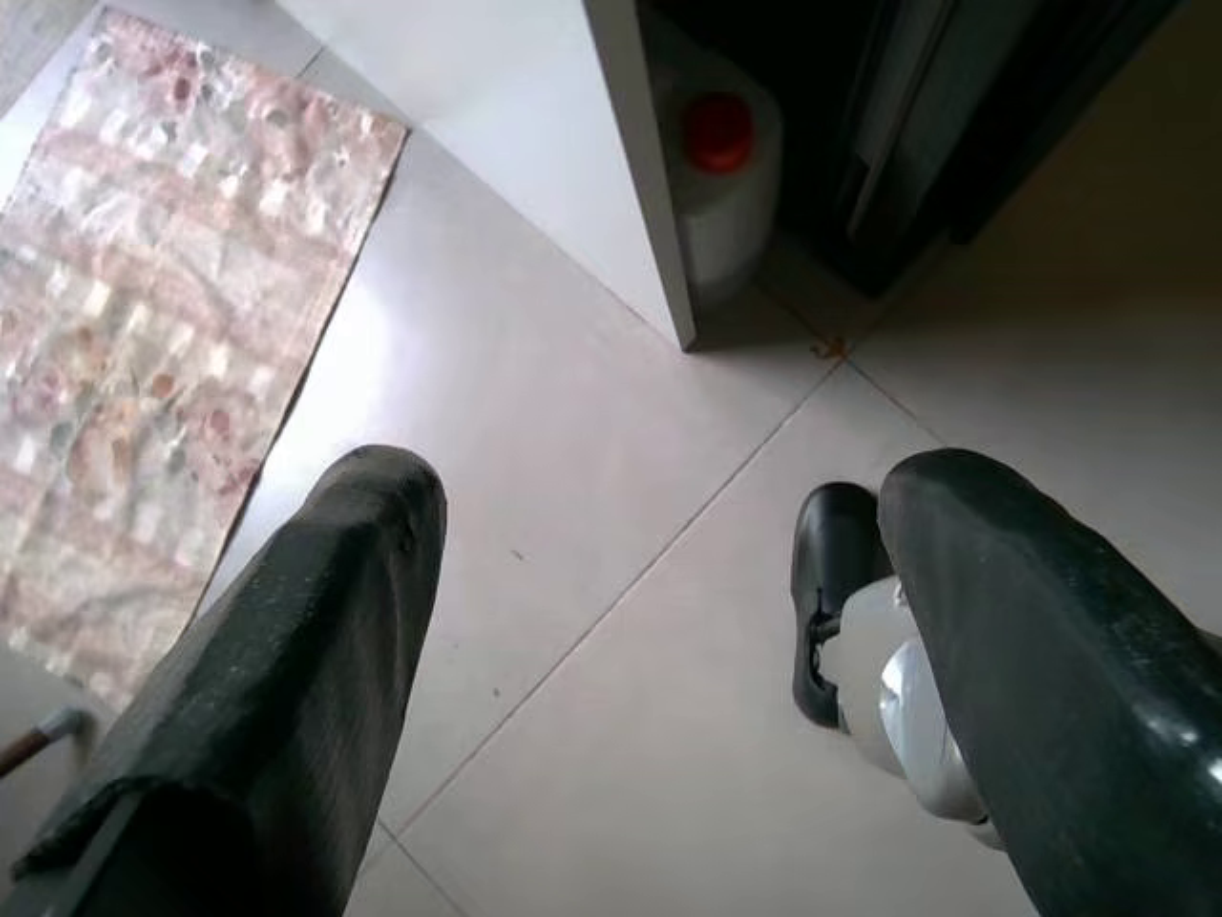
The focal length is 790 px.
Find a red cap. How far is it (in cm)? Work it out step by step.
Pixel: (718, 132)
Edges: (717, 92), (717, 172)
Apparent span = 172 - 92 = 80 px
Physical span ≈ 4.3 cm
Distance = focal length × physical span / apparent span = 790 × 4.3 / 80 = 42.5 cm
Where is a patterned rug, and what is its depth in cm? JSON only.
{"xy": [193, 205], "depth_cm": 76.9}
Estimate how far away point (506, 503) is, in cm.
69.7
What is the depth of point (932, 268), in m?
0.65
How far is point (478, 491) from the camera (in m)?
0.70
